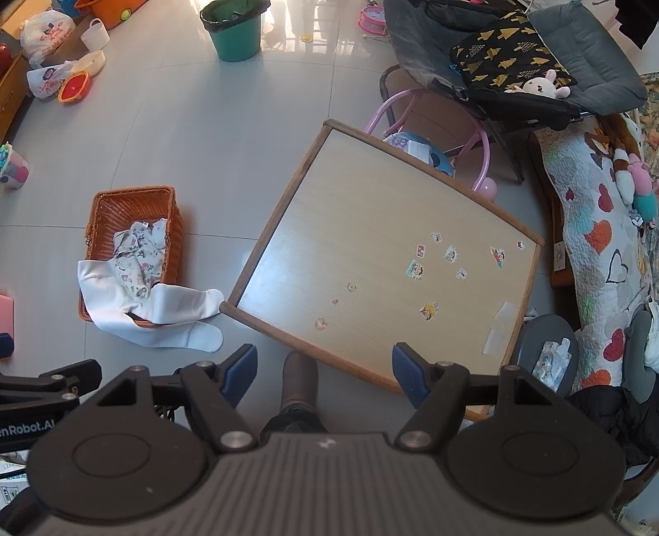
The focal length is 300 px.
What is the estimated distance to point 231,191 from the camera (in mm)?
939

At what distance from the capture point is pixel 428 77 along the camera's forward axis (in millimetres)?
555

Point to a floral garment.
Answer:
(137, 257)

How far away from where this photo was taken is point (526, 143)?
109.1 cm

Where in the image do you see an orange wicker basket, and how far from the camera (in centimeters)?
[132, 202], 76.8 centimeters

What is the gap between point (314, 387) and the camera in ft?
2.769

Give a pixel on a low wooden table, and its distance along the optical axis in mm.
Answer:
(382, 247), 480 mm

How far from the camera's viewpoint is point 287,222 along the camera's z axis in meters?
0.473

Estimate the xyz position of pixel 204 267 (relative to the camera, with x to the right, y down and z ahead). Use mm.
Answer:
(-367, -26, 890)

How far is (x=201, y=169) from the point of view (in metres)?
0.940

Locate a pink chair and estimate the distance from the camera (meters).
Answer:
(486, 156), 0.717 meters

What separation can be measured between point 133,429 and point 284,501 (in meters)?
0.038

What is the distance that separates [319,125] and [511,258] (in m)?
0.812

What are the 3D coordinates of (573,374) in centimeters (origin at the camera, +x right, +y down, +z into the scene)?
(78.6, 31.2, 69.3)

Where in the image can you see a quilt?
(597,230)

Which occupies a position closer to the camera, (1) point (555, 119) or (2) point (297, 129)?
(1) point (555, 119)

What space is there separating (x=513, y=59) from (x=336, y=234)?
85.5 centimetres

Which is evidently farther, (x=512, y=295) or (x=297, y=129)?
(x=297, y=129)

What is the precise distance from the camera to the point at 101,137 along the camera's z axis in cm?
91.2

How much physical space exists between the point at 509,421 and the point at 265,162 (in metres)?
1.032

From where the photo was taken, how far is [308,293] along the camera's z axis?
458 mm

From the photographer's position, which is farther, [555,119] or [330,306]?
[555,119]

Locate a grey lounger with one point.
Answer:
(596,60)
